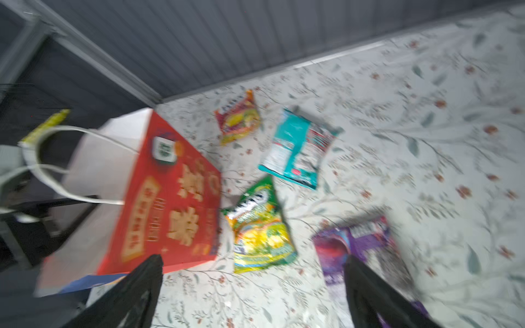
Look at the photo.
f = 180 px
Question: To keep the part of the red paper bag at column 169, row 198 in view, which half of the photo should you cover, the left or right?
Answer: Right.

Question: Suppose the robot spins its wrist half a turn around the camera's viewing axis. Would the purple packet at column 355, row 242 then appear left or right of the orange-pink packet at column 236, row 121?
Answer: Left.

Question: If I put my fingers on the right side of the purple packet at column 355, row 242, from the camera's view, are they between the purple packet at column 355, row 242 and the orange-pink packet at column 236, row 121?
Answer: No.

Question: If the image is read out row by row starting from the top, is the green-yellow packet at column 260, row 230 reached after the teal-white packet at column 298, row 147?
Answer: Yes.

